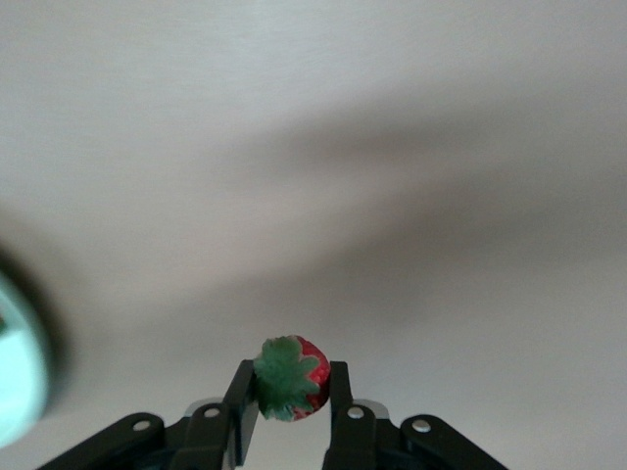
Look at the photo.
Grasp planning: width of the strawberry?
About 2.8 cm
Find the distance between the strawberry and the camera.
About 14.0 cm
